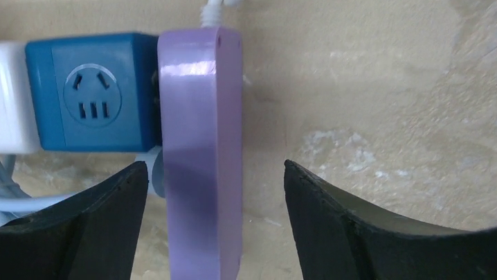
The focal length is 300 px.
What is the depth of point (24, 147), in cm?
15.1
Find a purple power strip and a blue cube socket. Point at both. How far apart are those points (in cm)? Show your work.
Purple power strip: at (200, 53), depth ~ 14.0 cm
Blue cube socket: at (92, 72), depth ~ 14.4 cm
Offset across the image ~ 5.3 cm
Depth offset = 14.4 - 14.0 = 0.4 cm
Straight-line distance = sqrt(offset across the image**2 + depth offset**2) = sqrt(5.3**2 + 0.4**2) = 5.3 cm
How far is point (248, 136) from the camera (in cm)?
19.9
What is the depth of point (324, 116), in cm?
18.8
